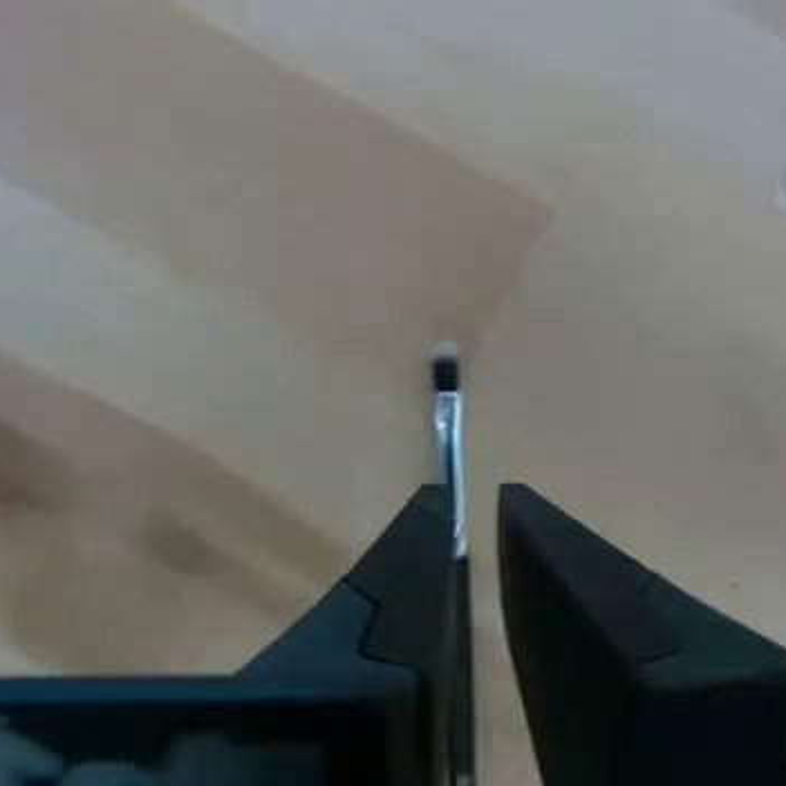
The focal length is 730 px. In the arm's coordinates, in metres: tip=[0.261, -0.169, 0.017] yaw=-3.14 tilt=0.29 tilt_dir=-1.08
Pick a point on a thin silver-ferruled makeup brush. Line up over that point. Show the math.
Thin silver-ferruled makeup brush: pixel (444, 426)
Spot straight below the gripper: (494, 479)
Error right in the image ≈ -0.009 m
Error up in the image ≈ 0.009 m
Image right, in the arm's axes = (cos(yaw), sin(yaw)) = (cos(-3.14), sin(-3.14)) = (-1.000, -0.002)
Image up, in the arm's axes = (-sin(yaw), cos(yaw)) = (0.002, -1.000)
Move = error right × image right + error up × image up = -0.009 × (-1.000, -0.002) + 0.009 × (0.002, -1.000) = (0.009, -0.009) m
Target = tip + move = (0.261, -0.169) + (0.009, -0.009) = (0.270, -0.178) m
Distance to move = √(0.009² + (-0.009)²) = 0.013 m
Lined up before the move (within 0.02 m)? 0.013 < 0.02, so yes
